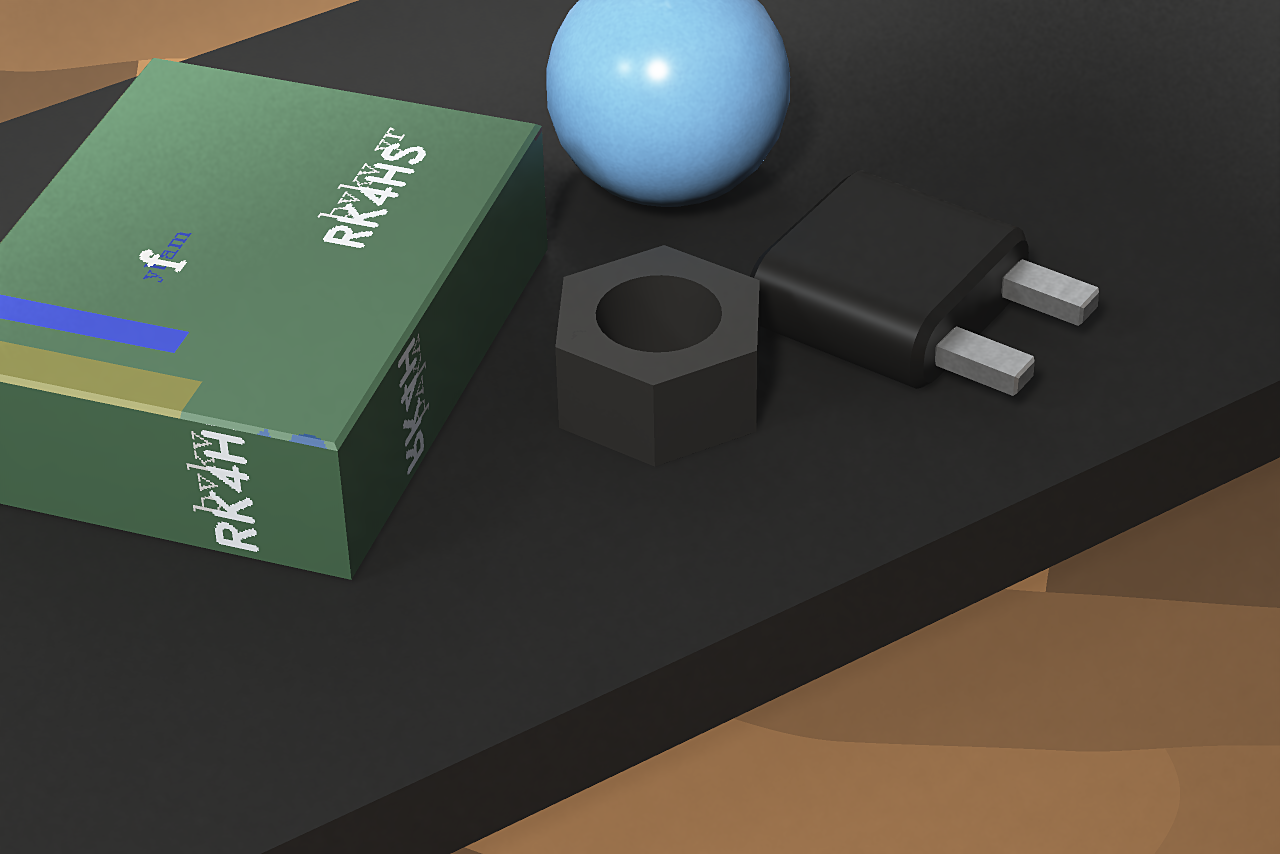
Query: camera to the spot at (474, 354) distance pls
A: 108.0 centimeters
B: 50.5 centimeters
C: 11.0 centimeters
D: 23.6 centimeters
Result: B
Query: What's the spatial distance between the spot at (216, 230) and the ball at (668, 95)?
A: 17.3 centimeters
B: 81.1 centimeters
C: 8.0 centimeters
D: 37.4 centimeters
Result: C
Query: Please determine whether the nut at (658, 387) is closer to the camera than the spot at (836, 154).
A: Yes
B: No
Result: A
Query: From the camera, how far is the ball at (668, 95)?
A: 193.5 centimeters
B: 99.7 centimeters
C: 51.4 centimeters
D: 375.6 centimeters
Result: C
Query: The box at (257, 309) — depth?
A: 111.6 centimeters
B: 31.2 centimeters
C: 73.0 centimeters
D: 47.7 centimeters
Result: D
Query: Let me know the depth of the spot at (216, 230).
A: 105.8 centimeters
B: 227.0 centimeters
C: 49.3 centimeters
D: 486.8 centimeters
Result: C
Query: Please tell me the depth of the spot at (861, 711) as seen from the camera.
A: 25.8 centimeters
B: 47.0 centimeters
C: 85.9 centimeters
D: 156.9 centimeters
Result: B
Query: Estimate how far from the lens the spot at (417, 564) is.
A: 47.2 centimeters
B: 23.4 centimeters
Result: A
